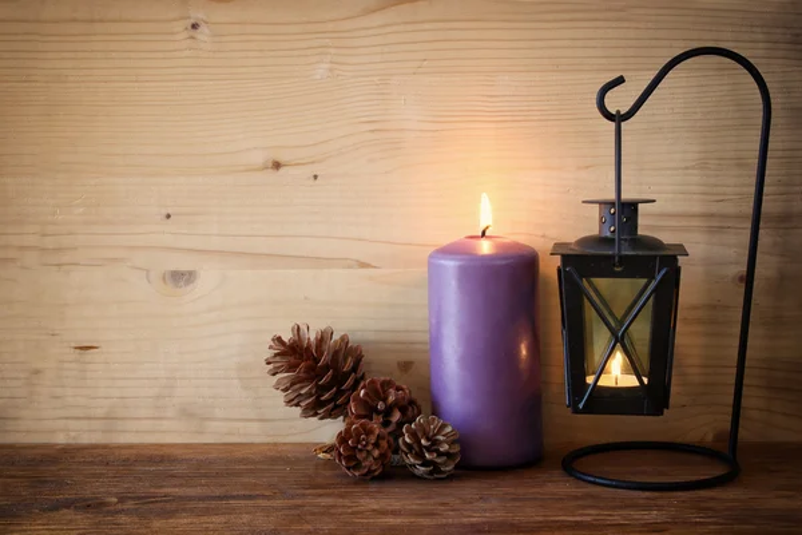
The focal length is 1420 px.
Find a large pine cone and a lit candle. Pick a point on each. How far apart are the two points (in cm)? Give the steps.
Large pine cone: pixel (316, 371), depth ≈ 93.3 cm
Lit candle: pixel (485, 344), depth ≈ 89.7 cm
Offset across the image ≈ 11.1 cm
Depth offset = 93.3 − 89.7 = 3.6 cm
Straight-line distance = √(offset across the image² + depth offset²) = √(11.1² + 3.6²) = 11.7 cm
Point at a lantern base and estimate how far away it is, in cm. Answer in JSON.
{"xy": [651, 484], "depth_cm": 85.7}
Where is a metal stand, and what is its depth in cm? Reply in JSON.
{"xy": [747, 284], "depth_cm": 90.4}
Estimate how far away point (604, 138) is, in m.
0.95
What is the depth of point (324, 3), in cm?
95.9
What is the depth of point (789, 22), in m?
0.94
